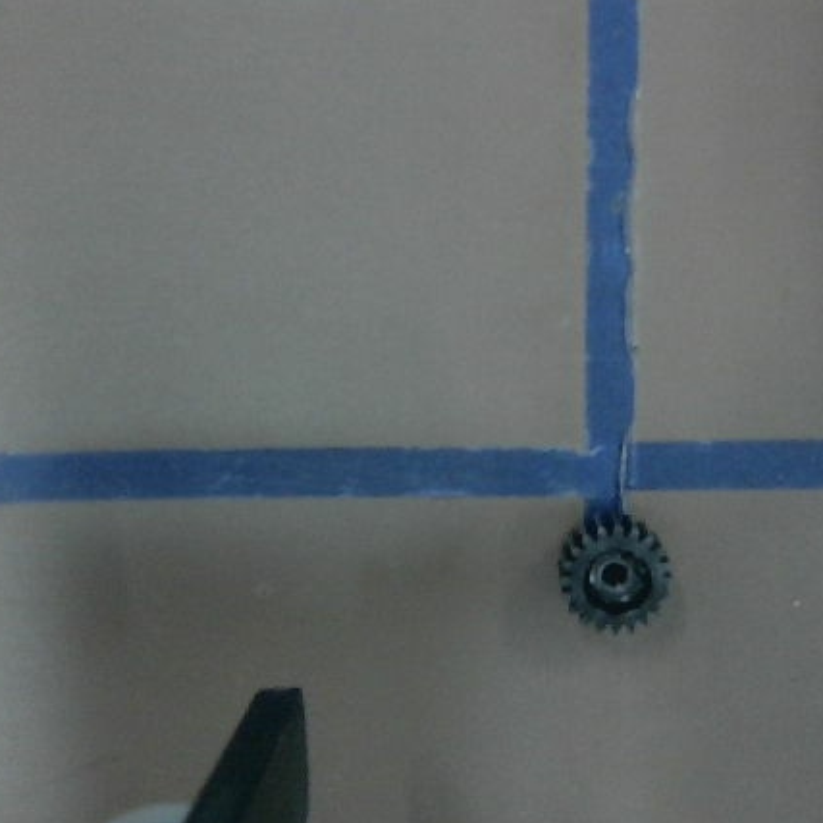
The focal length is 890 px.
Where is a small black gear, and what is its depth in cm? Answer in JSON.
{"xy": [615, 571], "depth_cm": 17.9}
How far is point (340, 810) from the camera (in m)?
0.187
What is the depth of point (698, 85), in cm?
17.7
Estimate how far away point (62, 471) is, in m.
0.182
